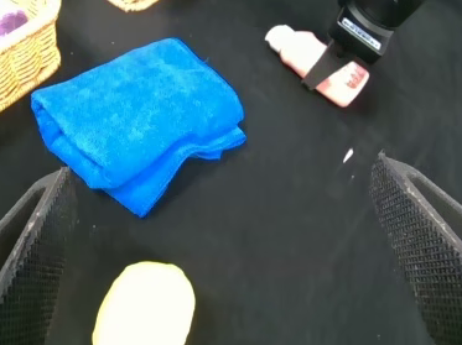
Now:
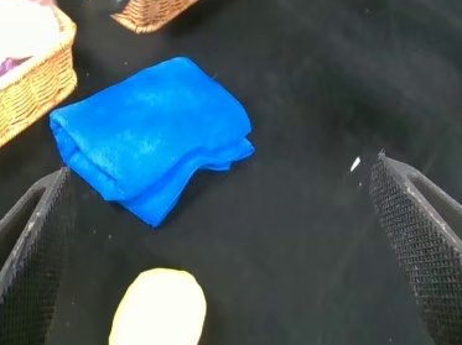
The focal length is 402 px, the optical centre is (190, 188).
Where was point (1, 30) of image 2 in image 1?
out of view
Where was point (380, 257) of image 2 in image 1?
[371, 252]
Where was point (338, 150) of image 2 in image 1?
[331, 141]
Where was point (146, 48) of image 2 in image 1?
[134, 28]
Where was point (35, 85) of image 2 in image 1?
[15, 63]
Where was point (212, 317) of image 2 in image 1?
[200, 312]
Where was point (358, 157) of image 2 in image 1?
[351, 149]
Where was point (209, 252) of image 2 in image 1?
[198, 245]
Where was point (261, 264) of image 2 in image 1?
[252, 257]
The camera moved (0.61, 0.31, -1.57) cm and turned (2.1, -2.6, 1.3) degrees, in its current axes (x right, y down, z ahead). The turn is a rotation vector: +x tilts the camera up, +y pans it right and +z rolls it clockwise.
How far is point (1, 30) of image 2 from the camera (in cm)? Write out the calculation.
In image 1: out of view, so can't triangulate
Depth ≈ 33.2 cm
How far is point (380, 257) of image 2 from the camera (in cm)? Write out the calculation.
In image 1: (371, 252)
Lens distortion: small
Without the rotation = (371, 252) rotated by (-2.1, 2.6, -1.3) degrees = (396, 264)
Disparity in x = 396 − 380 = 16 px
Pixels from centre = 396 − 190 = 206 px
Depth = (focal length × move right − pixels from centre × move ahead) / disparity = (402 × 0.61 − 206 × (-1.57)) / 16 = (245.22 − (-323.42)) / 16 = 568.64 / 16 = 35.5 cm
